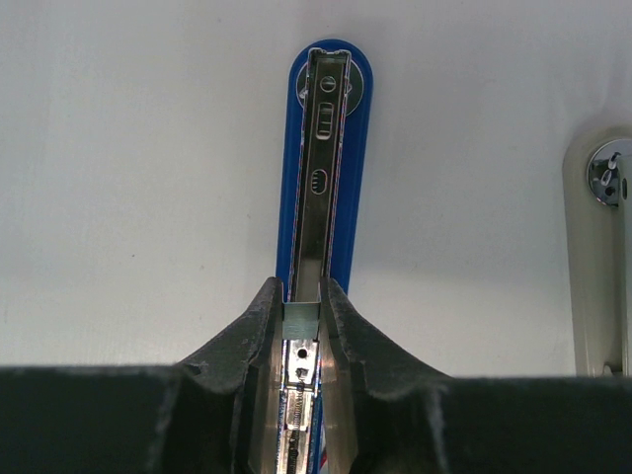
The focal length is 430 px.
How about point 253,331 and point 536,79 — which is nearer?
point 253,331

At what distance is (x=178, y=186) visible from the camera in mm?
198

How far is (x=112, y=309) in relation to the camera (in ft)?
0.67

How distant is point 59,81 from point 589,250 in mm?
255

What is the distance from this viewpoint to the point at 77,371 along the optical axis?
34 mm

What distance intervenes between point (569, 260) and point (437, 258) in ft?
0.19

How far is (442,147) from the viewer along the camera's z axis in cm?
19.1

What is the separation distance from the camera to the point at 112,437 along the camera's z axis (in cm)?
3.0

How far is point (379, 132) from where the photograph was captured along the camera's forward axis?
192 millimetres

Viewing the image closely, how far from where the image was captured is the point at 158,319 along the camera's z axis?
8.04 inches

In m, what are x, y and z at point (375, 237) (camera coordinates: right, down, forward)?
(0.027, 0.000, 0.196)

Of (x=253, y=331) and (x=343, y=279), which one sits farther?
(x=343, y=279)

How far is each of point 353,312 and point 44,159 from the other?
17.6 centimetres

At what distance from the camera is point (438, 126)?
0.625 ft

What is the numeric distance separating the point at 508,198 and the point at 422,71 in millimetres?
69

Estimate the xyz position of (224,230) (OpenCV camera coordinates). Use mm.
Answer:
(-43, -3, 199)

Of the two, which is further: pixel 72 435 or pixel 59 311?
pixel 59 311
